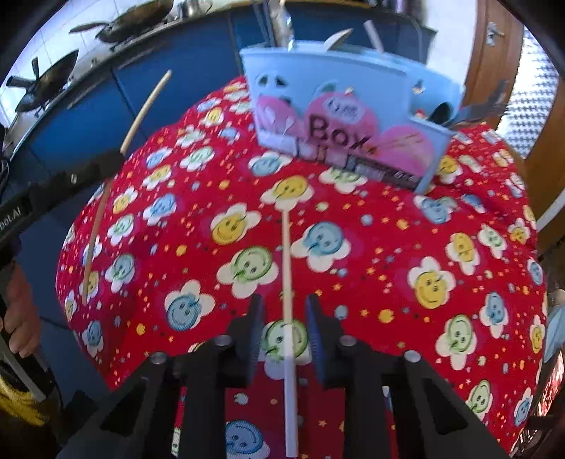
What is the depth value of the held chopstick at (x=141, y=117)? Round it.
About 0.11 m.

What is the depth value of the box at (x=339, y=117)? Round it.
About 0.14 m.

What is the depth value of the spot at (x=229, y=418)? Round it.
About 0.10 m.

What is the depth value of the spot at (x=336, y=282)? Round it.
About 0.14 m.

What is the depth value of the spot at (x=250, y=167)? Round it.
About 0.20 m.

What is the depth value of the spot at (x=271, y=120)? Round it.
About 0.18 m.

